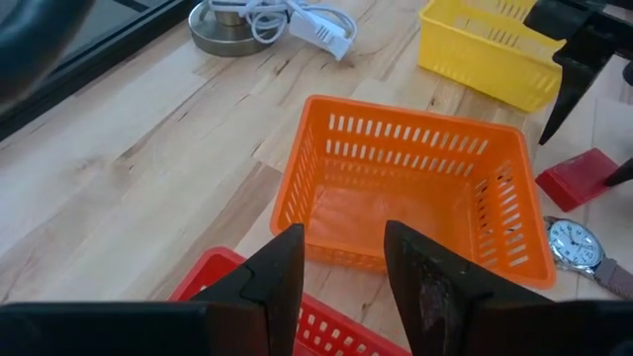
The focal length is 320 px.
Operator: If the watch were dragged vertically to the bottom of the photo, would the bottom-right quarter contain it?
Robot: yes
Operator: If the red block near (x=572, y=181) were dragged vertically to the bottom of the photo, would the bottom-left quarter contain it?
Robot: no
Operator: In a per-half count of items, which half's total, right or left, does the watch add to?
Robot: right
